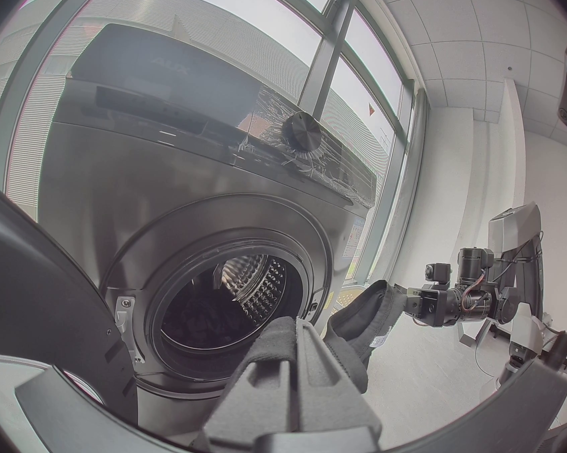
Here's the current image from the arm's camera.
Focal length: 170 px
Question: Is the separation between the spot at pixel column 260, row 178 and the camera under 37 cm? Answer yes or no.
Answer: Yes

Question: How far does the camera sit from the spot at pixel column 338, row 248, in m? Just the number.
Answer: 0.393

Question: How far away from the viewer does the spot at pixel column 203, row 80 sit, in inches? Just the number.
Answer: 5.7

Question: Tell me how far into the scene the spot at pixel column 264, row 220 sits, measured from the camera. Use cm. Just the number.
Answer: 25.7

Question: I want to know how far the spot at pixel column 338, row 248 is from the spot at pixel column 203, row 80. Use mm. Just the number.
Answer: 391

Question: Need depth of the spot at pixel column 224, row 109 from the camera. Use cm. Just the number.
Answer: 16.5

